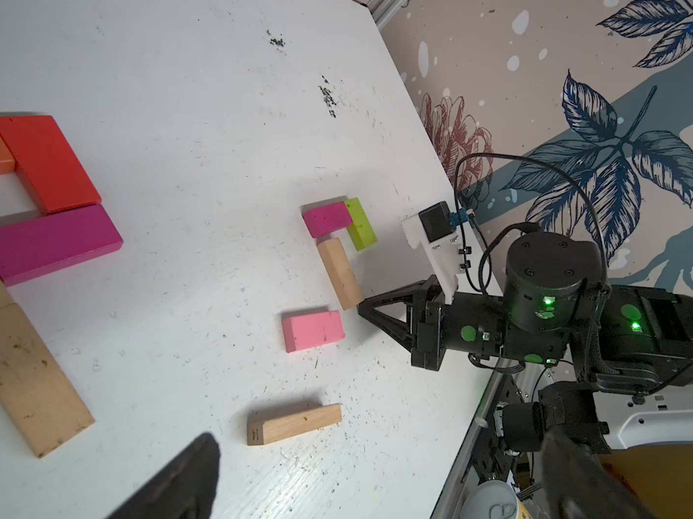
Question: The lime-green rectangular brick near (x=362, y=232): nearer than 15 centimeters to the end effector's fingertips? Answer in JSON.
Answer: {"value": false}

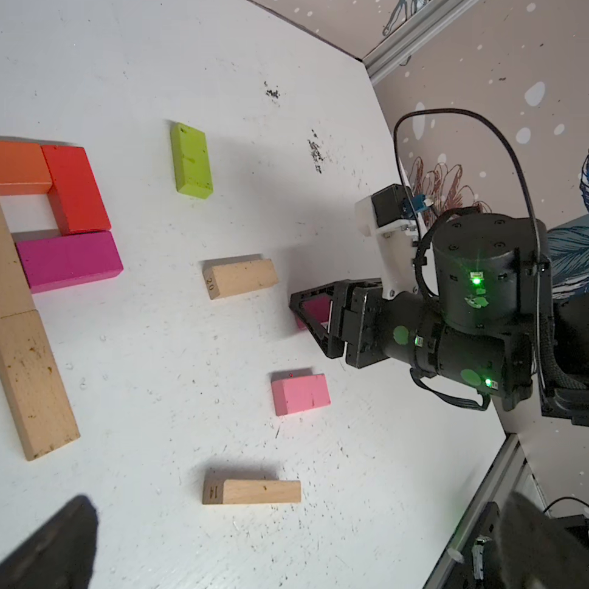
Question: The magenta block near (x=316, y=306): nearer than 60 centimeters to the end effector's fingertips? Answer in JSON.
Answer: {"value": true}

